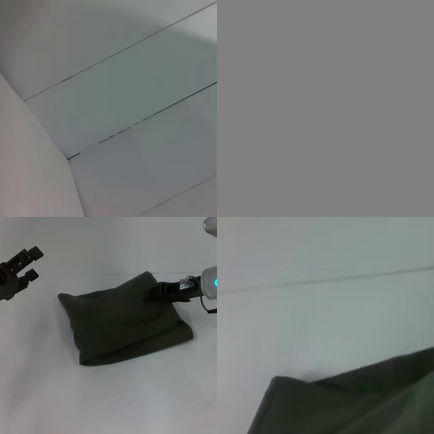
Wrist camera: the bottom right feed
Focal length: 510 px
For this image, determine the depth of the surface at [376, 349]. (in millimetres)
About 372 millimetres
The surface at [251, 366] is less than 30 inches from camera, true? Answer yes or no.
Yes
